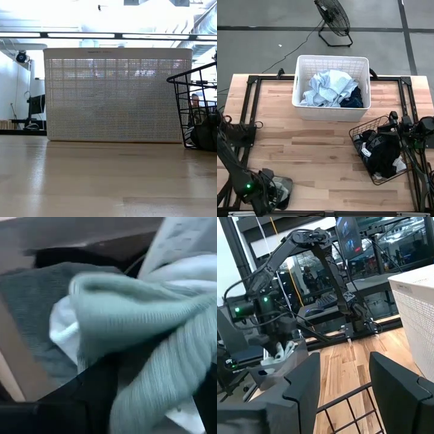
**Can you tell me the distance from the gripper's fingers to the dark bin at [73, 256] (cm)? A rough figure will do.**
10 centimeters.

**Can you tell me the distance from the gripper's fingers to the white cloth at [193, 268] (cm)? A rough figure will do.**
6 centimeters.

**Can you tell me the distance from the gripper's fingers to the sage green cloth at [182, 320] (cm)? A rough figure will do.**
3 centimeters.

